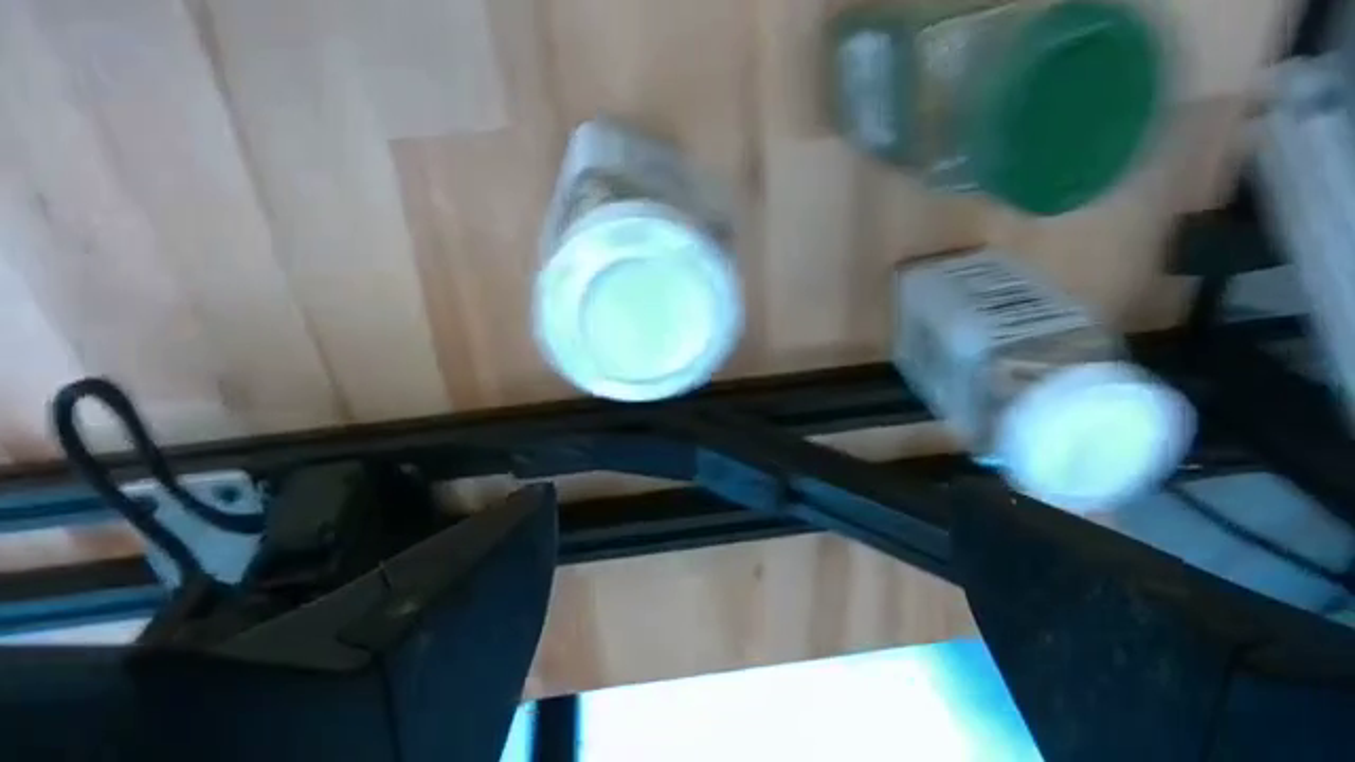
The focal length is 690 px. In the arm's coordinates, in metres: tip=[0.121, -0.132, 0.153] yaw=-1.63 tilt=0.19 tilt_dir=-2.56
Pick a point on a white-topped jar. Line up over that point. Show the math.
White-topped jar: at (634, 307)
Spot straight below the gripper: (699, 357)
Gap right in the image ≈ -0.015 m
Gap up in the image ≈ 0.013 m
Image right, in the arm's axes = (cos(yaw), sin(yaw)) = (cos(-1.63), sin(-1.63)) = (-0.059, -0.998)
Image up, in the arm's axes = (-sin(yaw), cos(yaw)) = (0.998, -0.059)
Move = gap right · image right + gap up · image up = -0.015 · (-0.059, -0.998) + 0.013 · (0.998, -0.059) = (0.014, 0.014) m
New position = tip + move = (0.121, -0.132) + (0.014, 0.014) = (0.135, -0.118) m
Length of the move = √(0.014² + 0.014²) = 0.01980 m
Lined up to begin with (within 0.02 m)? 0.01980 < 0.02, so yes
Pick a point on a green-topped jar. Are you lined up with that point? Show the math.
Green-topped jar: at (1017, 85)
Spot straight below the gripper: (699, 357)
Gap right in the image ≈ 0.073 m
Gap up in the image ≈ 0.054 m
Image right, in the arm's axes = (cos(yaw), sin(yaw)) = (cos(-1.63), sin(-1.63)) = (-0.059, -0.998)
Image up, in the arm's axes = (-sin(yaw), cos(yaw)) = (0.998, -0.059)
Move = gap right · image right + gap up · image up = 0.073 · (-0.059, -0.998) + 0.054 · (0.998, -0.059) = (0.050, -0.076) m
New position = tip + move = (0.121, -0.132) + (0.050, -0.076) = (0.171, -0.208) m
Length of the move = √(0.050² + (-0.076)²) = 0.091 m
Lined up (within 0.02 m)? 0.091 ≥ 0.02, so no
